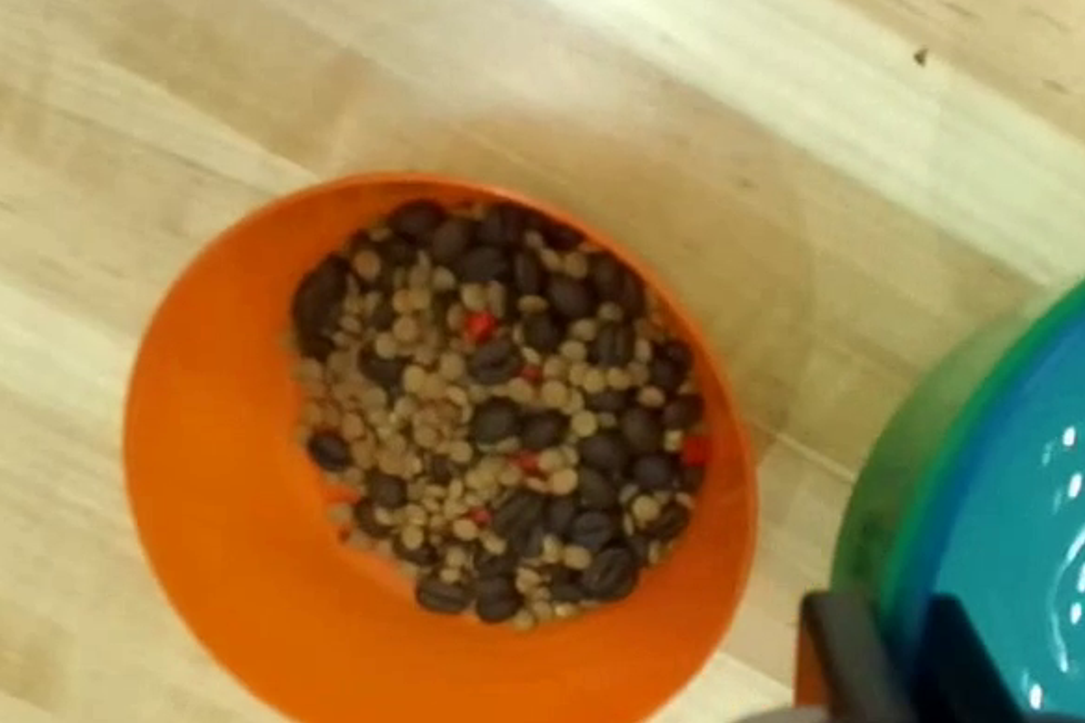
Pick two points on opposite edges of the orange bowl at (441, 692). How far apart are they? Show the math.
Real size ~ 12.1 cm
Opposite edges: (134, 372), (746, 576)
Apparent size = sqrt((746 - 134)**2 + (576 - 372)**2) = 645 px
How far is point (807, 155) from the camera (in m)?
0.264
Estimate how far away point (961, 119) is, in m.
0.258
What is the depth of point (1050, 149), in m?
0.258
